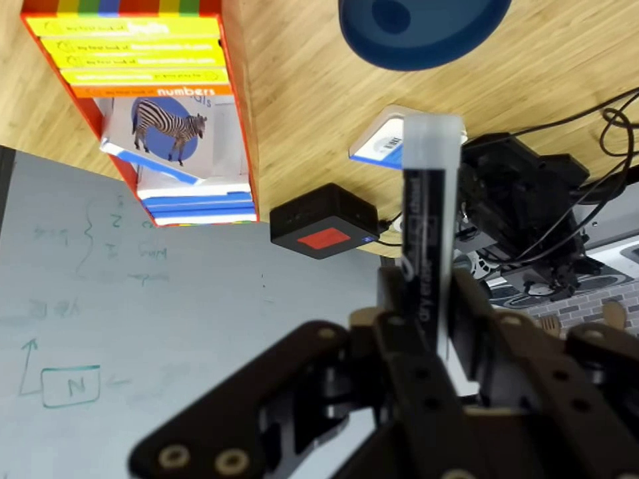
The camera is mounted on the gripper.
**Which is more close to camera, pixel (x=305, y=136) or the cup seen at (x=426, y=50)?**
The cup seen at (x=426, y=50).

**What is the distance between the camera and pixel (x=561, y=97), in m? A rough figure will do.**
0.51 metres.

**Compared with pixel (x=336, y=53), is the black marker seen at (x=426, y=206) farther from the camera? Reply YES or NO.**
NO.

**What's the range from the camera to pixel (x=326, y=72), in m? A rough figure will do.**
0.46 metres.

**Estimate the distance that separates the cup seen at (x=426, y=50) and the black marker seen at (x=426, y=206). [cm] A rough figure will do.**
17 centimetres.

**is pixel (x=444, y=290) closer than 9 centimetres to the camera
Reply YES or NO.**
NO.

